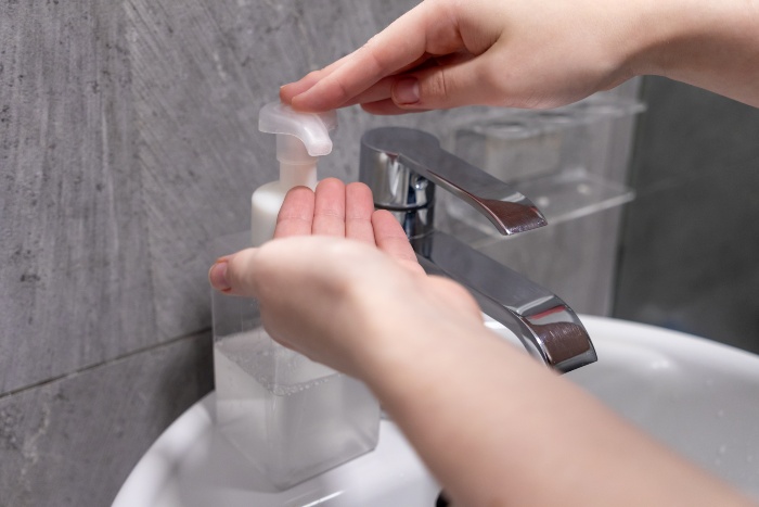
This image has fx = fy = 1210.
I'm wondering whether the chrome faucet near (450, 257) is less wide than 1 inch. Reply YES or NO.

NO

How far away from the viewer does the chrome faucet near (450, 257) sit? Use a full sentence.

Judging by eye, the chrome faucet near (450, 257) is 22.1 inches from the camera.

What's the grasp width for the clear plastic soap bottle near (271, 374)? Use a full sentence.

The real width of the clear plastic soap bottle near (271, 374) is roughly 2.8 inches.

